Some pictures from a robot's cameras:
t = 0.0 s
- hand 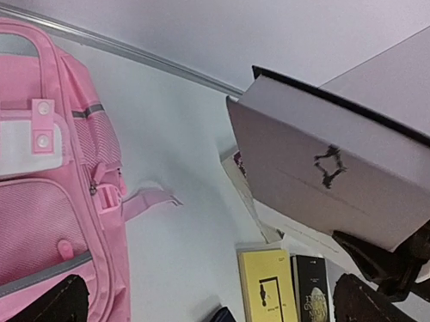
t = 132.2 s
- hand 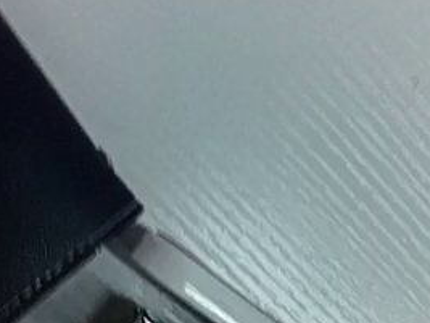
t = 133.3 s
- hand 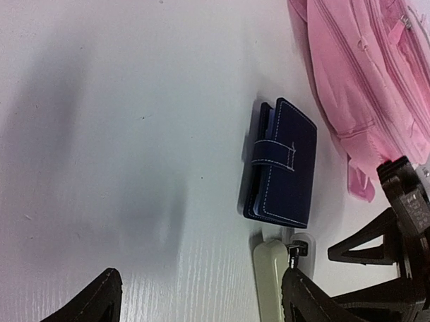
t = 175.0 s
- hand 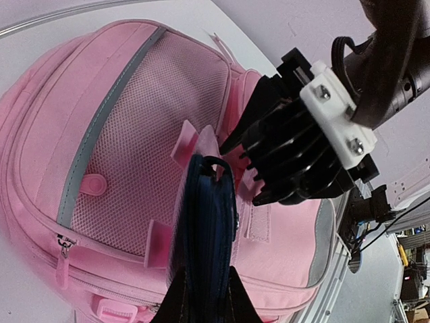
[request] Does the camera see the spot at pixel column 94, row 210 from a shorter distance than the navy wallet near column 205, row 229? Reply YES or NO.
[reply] NO
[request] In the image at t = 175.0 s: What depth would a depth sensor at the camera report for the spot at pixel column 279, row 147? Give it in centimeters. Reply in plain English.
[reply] In camera coordinates, the spot at pixel column 279, row 147 has a depth of 7.9 cm.
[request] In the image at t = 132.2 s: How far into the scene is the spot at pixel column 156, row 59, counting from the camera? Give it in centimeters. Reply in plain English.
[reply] The spot at pixel column 156, row 59 is at a depth of 14.7 cm.
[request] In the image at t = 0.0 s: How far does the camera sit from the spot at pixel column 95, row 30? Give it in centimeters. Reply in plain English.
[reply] The distance from the camera to the spot at pixel column 95, row 30 comes out to 46.3 cm.
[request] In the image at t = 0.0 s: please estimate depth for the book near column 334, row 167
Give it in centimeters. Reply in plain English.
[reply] The book near column 334, row 167 lies at roughly 19.7 cm from the camera.
